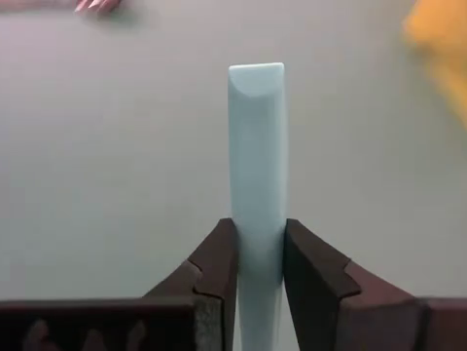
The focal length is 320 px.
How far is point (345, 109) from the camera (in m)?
0.288
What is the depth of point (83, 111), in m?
0.256
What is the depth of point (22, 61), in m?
0.262
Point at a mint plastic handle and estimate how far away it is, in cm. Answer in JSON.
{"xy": [256, 136], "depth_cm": 9.2}
